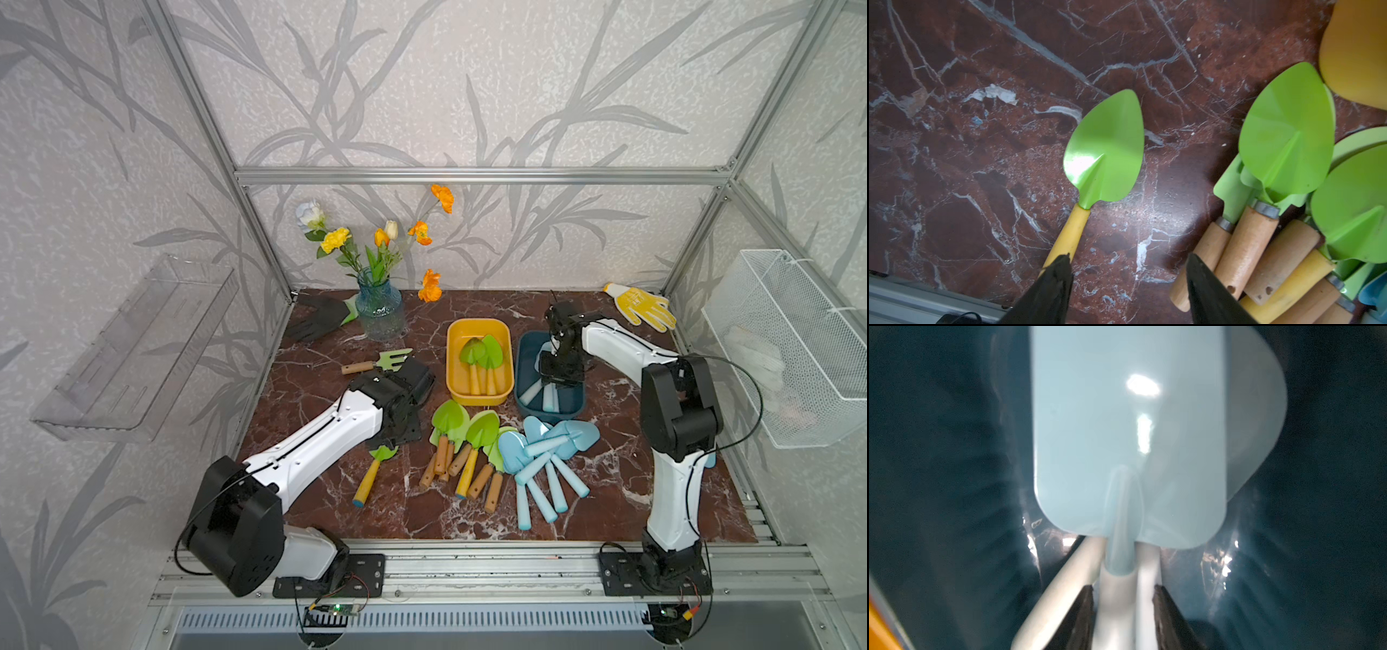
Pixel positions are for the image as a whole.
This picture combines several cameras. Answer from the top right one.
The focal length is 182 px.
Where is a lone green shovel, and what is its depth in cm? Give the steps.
Location: (1107, 152)
Edge pixels: (1066, 175), (1132, 187)
Size in pixels = √((1132 − 1066)² + (187 − 175)²) = 67 px
Physical size ≈ 6.7 cm
Distance from the camera = focal length × physical size ÷ size in pixels = 182 × 6.7 ÷ 67 = 18.2 cm
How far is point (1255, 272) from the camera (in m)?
0.163
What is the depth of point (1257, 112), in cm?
14.6
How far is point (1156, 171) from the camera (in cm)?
18.0
